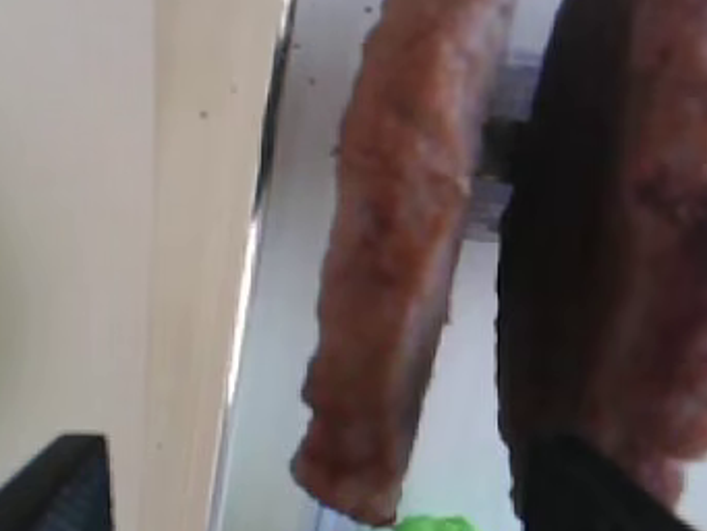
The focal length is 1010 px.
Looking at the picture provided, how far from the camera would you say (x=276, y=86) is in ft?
0.654

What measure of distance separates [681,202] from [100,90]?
0.125 meters

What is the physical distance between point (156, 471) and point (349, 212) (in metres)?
0.131

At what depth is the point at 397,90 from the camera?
11.6 centimetres

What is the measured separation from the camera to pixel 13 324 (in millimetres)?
215

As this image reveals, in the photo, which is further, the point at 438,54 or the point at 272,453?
the point at 272,453

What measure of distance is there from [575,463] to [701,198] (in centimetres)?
3.1

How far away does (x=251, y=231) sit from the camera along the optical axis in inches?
8.21

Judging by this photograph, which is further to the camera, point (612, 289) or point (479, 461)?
point (479, 461)

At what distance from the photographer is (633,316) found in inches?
4.53

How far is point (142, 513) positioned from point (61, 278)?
0.060 m

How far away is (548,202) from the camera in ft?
0.525

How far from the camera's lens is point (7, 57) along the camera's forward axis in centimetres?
19.5

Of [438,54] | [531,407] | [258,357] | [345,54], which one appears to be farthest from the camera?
[258,357]

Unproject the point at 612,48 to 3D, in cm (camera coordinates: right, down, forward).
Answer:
(3.3, -2.8, 13.2)

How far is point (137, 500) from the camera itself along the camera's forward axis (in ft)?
0.757

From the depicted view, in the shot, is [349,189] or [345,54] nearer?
[349,189]

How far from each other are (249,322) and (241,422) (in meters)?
0.024

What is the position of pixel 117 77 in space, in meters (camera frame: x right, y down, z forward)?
(-0.046, -0.036, 0.197)

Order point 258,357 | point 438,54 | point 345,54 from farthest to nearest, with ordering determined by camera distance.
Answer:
point 258,357
point 345,54
point 438,54

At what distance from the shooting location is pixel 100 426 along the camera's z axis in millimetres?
224

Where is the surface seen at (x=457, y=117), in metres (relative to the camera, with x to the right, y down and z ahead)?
(0.012, -0.017, 0.115)
